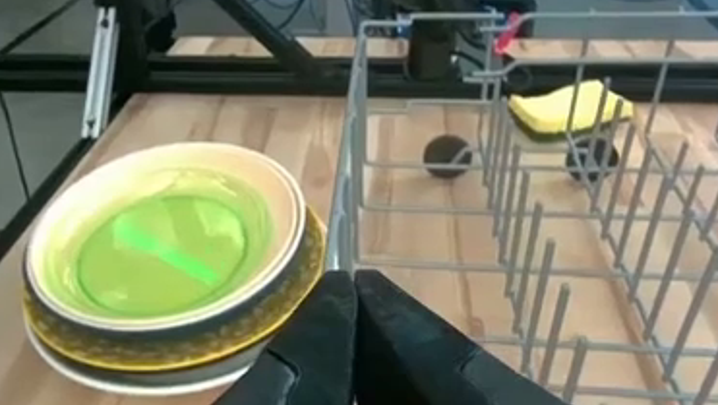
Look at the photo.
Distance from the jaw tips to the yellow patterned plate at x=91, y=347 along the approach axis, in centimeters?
22.5 centimeters
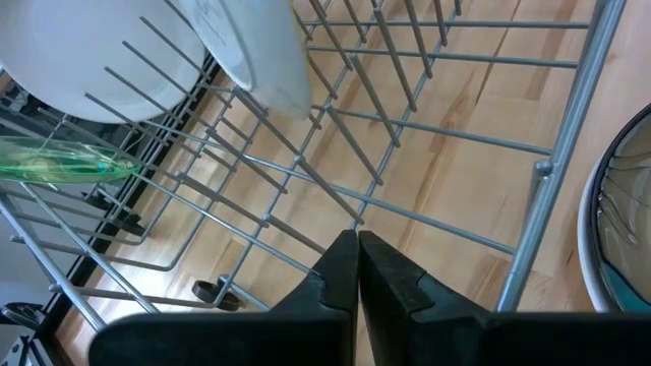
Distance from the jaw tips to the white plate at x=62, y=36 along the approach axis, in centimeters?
27.1 centimeters
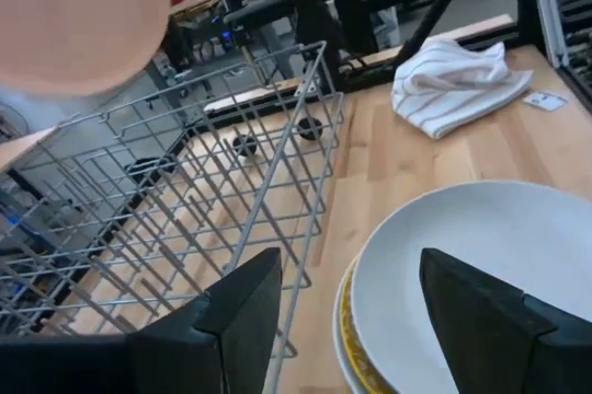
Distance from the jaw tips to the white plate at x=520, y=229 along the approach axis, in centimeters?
16.3 centimeters
